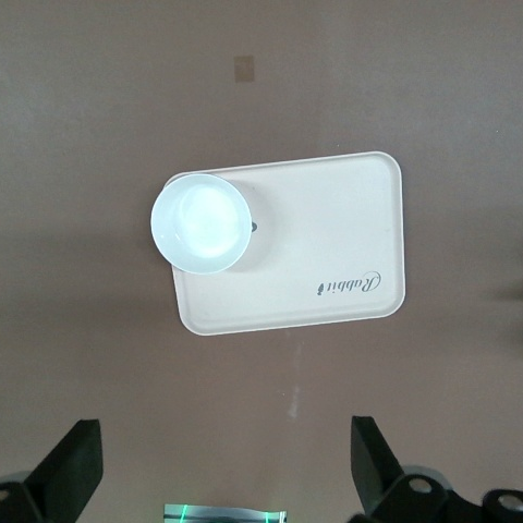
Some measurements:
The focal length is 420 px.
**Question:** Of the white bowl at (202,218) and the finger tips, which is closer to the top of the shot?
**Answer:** the white bowl at (202,218)

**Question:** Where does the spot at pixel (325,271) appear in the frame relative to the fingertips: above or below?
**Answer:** above

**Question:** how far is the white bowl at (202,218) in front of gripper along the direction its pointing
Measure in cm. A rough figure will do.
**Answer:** 38 cm

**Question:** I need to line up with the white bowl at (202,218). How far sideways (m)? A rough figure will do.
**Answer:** 0.06 m to the left

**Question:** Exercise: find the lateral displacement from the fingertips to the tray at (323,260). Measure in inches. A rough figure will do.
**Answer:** 4 in to the right

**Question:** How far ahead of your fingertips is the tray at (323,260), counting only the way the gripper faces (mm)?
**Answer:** 402 mm

